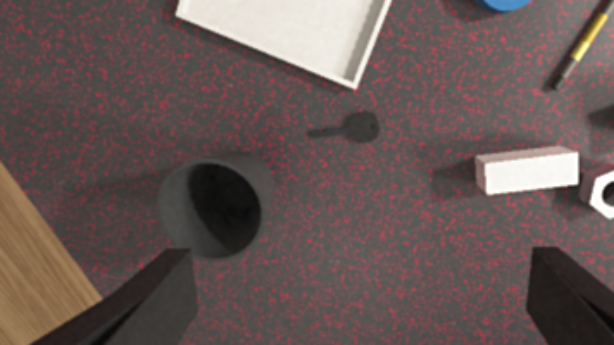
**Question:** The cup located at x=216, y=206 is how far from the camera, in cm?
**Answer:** Approx. 37.3cm

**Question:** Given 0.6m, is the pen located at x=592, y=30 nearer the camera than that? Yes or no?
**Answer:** Yes

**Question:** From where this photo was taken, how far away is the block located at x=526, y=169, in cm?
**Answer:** Approx. 31.7cm

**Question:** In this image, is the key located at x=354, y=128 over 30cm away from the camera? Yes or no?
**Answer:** Yes

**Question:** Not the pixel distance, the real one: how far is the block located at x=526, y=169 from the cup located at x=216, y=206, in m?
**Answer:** Approx. 0.261m

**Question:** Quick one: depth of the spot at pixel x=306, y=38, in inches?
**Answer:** Approx. 13.6in

